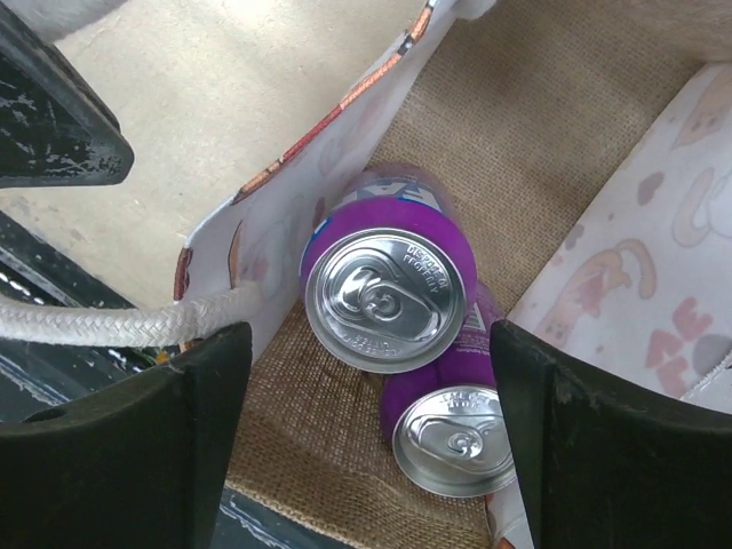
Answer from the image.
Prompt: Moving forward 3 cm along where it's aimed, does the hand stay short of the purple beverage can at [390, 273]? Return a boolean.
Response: false

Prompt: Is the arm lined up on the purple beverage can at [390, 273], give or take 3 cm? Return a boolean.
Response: true

